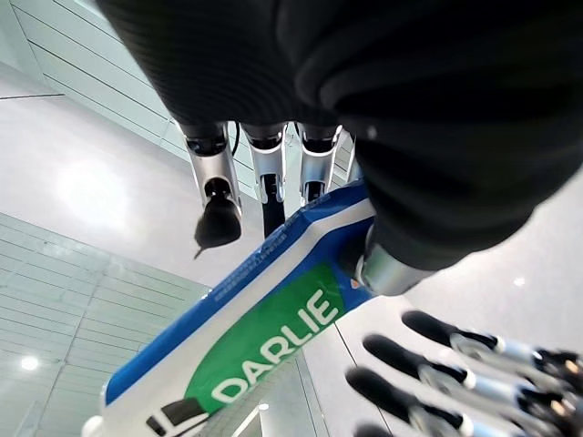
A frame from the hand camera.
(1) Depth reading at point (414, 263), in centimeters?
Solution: 7.7
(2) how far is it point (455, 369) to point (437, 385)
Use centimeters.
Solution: 1.0
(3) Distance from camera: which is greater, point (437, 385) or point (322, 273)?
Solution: point (437, 385)
